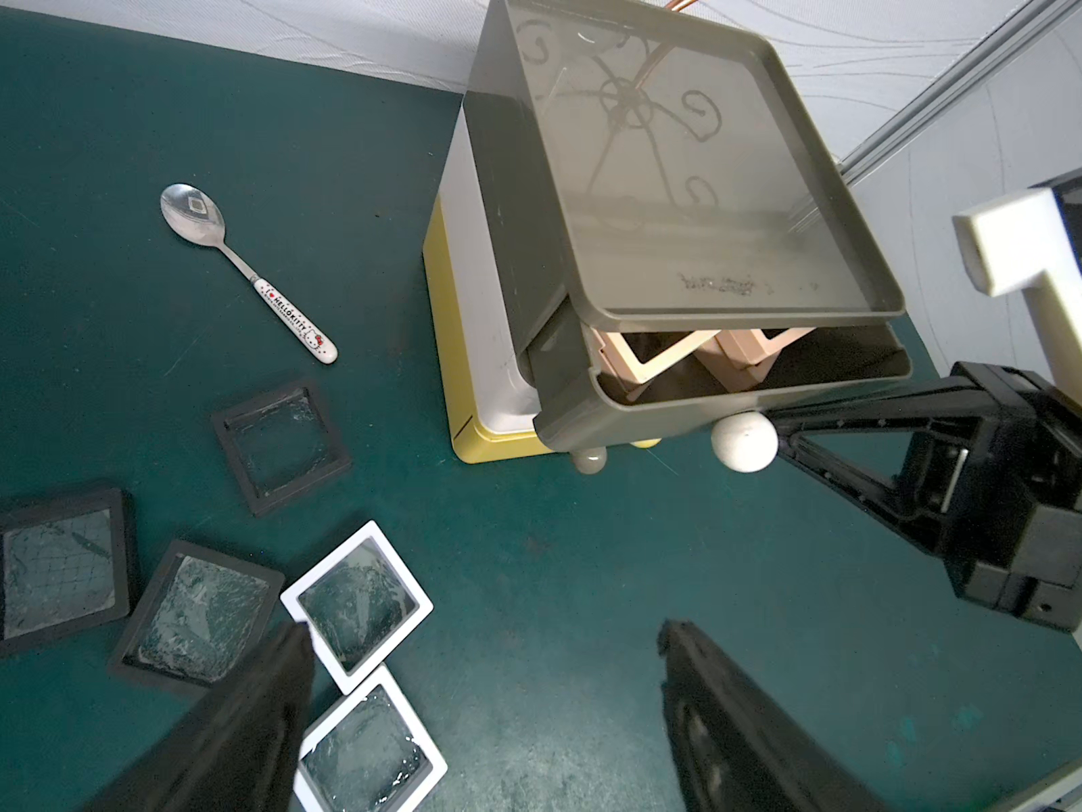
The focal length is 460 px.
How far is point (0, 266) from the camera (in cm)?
30.3
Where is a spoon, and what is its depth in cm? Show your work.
Position in the image: (190, 210)
Opposite edges: (166, 188), (335, 358)
Apparent size = sqrt((335 - 166)^2 + (358 - 188)^2) = 240 px
Physical size ≈ 17.5 cm
Depth = focal length * physical size / apparent size = 460 * 17.5 / 240 = 33.5 cm
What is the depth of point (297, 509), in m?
0.310
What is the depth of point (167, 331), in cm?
32.2
